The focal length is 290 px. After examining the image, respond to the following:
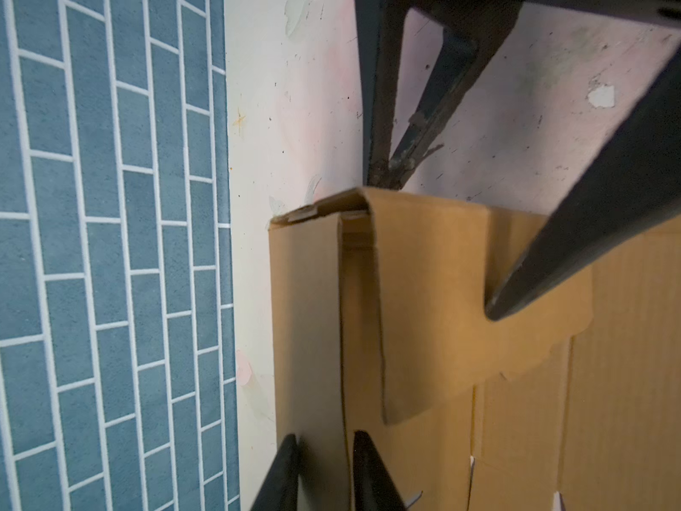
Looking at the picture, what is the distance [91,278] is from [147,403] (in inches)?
7.11

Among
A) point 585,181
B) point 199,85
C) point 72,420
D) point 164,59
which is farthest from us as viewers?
point 199,85

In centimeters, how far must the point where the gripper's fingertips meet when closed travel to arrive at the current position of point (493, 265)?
7.8

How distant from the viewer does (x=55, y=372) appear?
308 mm

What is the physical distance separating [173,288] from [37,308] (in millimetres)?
143

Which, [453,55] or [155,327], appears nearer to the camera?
[453,55]

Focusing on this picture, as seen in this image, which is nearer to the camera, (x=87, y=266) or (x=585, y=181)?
(x=585, y=181)

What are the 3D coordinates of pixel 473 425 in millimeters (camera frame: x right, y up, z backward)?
(89, -107, -190)

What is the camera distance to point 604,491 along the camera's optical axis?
0.492 ft

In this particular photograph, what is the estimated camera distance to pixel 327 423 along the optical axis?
0.240 ft

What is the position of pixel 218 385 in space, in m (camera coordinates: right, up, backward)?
(-0.208, -0.207, -0.462)

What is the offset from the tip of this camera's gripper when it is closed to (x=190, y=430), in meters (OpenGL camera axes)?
(-0.236, -0.204, -0.338)

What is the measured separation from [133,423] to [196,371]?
0.098 meters

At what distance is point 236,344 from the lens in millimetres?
437

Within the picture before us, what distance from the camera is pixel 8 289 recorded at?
0.283 metres

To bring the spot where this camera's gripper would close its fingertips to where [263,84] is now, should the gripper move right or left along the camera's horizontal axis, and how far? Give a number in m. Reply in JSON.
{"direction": "left", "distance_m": 0.090}

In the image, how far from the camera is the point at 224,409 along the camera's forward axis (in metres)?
0.471

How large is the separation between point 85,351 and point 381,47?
439 millimetres

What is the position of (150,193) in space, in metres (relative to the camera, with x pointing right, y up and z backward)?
(-0.259, 0.078, -0.381)

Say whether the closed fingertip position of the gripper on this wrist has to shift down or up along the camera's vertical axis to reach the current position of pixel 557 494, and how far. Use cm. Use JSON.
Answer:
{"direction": "down", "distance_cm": 7.0}

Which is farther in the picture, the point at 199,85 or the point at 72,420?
the point at 199,85

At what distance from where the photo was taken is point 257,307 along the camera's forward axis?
0.392 meters

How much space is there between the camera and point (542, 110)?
178 mm

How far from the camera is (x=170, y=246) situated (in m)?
0.403

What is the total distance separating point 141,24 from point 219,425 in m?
0.557

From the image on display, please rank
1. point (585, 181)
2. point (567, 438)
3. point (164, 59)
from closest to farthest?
point (585, 181), point (567, 438), point (164, 59)

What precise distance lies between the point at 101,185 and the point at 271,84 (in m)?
0.236
